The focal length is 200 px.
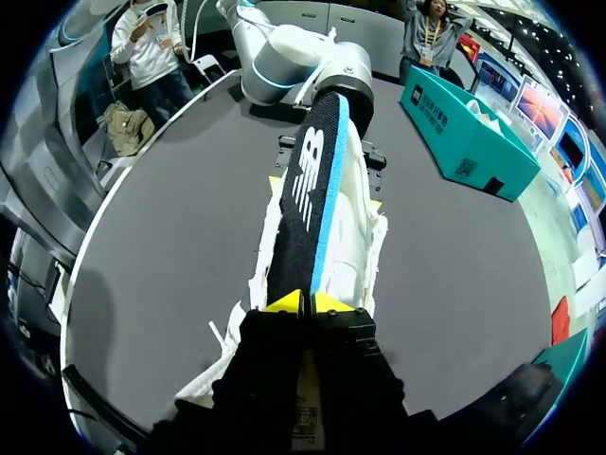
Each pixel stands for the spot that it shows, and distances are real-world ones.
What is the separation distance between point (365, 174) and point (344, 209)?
0.106 feet

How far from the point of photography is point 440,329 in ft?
0.553

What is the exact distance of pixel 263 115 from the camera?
38.8 cm

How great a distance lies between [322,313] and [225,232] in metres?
0.172

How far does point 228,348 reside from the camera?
0.149m

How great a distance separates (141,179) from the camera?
270 mm

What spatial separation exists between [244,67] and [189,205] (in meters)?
0.303

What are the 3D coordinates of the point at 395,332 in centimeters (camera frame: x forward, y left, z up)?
(17.1, -9.2, -11.9)

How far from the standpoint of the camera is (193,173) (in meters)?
0.278

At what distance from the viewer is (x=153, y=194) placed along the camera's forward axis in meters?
0.250

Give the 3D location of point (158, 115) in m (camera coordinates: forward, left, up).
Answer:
(1.060, 1.128, 0.780)

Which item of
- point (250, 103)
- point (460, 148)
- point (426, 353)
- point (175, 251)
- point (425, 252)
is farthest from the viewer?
point (250, 103)

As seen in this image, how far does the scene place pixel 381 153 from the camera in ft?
0.742

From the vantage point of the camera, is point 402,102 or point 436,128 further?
point 402,102

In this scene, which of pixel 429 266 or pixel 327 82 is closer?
pixel 327 82

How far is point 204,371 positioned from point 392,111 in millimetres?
651

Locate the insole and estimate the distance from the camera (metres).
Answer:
[308,191], 0.136 metres

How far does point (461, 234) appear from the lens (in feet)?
0.813
